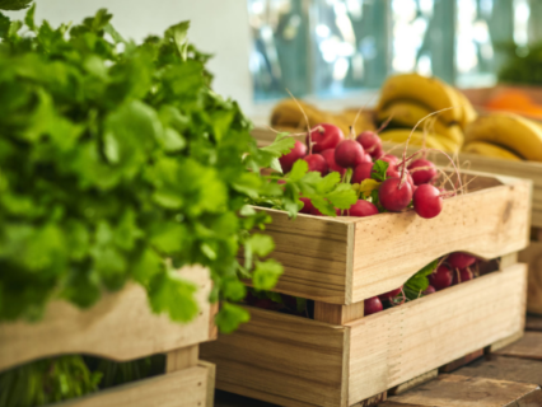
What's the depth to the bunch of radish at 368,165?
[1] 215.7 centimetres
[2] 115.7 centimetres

2

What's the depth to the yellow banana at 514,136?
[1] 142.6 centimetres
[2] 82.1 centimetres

1

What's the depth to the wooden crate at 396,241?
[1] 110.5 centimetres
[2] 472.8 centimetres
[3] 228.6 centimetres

1

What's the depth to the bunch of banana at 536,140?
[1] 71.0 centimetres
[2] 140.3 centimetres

2

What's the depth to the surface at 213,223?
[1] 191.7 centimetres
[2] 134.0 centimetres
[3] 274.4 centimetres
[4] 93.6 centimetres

4

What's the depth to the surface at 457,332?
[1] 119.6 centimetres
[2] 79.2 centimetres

1

